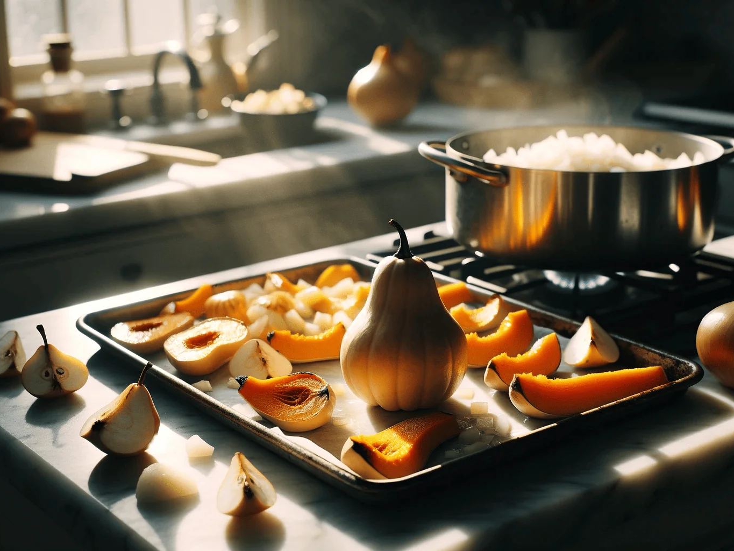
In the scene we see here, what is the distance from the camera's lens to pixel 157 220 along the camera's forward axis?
2.03 meters

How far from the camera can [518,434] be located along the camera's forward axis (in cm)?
84

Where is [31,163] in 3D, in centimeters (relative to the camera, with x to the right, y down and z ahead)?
(-75, -25, 215)

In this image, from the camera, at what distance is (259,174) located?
7.18ft

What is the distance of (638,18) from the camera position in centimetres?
354

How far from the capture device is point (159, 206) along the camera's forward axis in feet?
6.62

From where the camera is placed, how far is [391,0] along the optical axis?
3.26 metres

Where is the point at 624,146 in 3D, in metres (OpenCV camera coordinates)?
(0.36, -0.18, 1.33)

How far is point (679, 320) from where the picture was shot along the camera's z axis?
3.88 feet

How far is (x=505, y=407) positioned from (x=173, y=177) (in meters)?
1.43

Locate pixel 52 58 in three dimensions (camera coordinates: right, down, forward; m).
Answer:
(-0.83, -0.57, 2.54)

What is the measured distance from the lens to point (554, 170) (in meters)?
1.09

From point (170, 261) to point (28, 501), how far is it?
1190 millimetres

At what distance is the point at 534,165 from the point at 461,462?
57 cm

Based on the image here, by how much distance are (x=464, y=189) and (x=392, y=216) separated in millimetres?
1244

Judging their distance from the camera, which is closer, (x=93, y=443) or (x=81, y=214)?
(x=93, y=443)

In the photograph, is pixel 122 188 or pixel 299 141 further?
pixel 299 141

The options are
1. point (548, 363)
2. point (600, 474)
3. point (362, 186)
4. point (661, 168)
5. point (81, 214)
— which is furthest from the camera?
point (362, 186)

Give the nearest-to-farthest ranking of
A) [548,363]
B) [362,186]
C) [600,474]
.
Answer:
[600,474] → [548,363] → [362,186]

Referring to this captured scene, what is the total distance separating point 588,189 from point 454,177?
0.18 meters

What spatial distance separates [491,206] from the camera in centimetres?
115

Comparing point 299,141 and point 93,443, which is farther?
point 299,141

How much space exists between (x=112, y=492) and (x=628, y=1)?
3.24 meters
